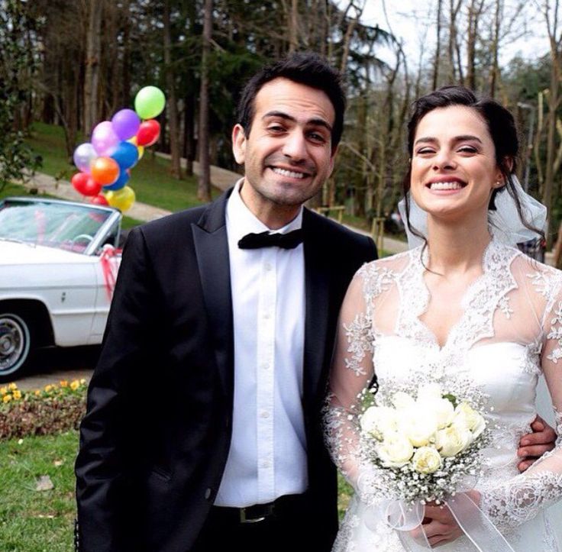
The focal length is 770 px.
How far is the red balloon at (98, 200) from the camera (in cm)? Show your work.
Edges: (90, 200), (108, 203)
Real span: about 27.3 cm
Span in the image = sqrt((108 - 90)^2 + (203 - 200)^2) = 18 px
Depth = focal length * real span / span in the image = 770 * 27.3 / 18 = 1167.8 cm
